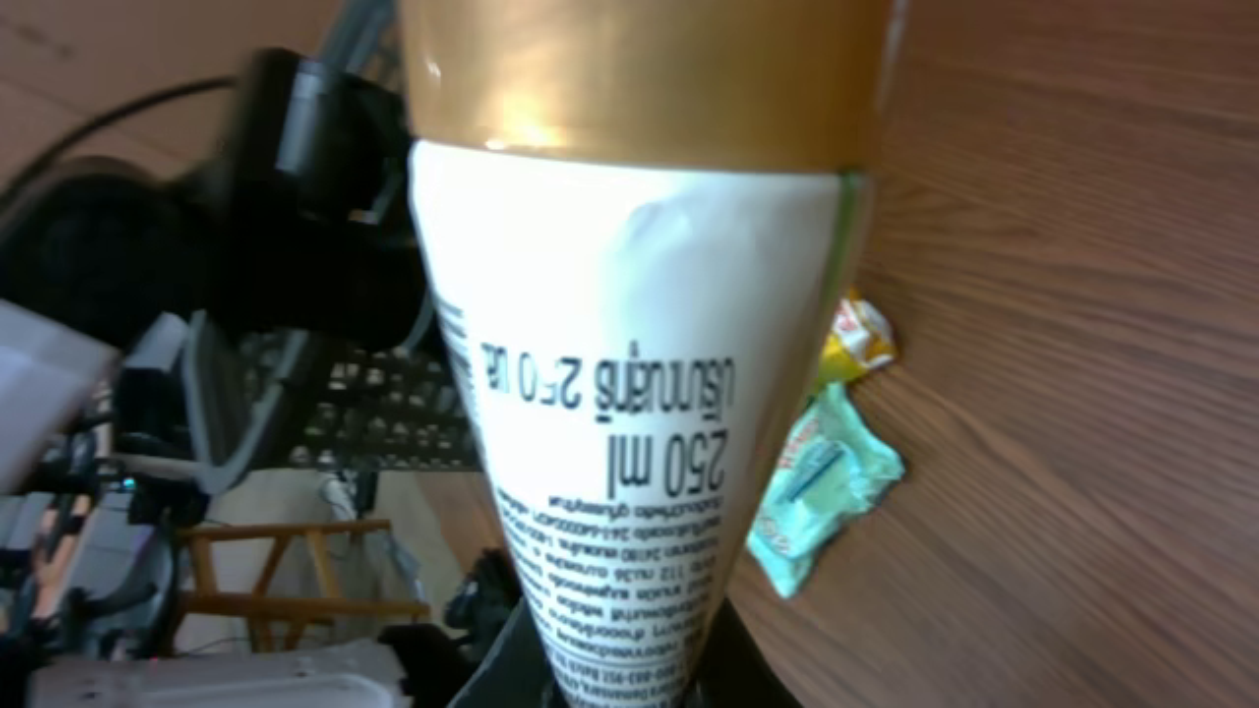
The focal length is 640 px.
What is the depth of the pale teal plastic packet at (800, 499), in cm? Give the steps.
Physical size ≈ 12.2 cm
Edge pixels: (751, 554), (866, 427)
Size in the image = √((866 − 751)² + (554 − 427)²) = 171 px
Depth = focal length × physical size ÷ size in the image = 640 × 12.2 ÷ 171 = 45.7 cm
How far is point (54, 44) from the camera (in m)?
0.592
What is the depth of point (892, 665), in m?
0.388
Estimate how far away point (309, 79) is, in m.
0.283
